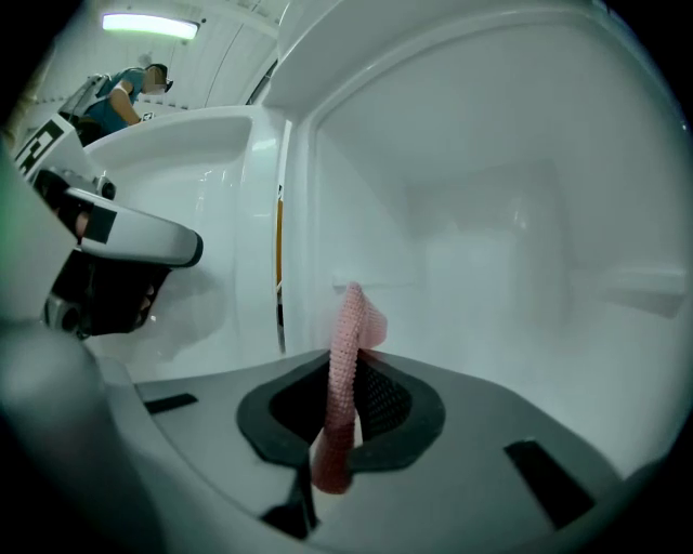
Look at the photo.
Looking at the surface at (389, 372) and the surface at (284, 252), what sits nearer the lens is the surface at (389, 372).
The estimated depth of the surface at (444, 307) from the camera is 0.193m.
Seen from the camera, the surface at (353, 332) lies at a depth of 0.089m.
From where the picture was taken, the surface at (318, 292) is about 0.123m away.
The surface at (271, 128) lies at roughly 0.115m from the camera.
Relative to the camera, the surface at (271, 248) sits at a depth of 0.118m.
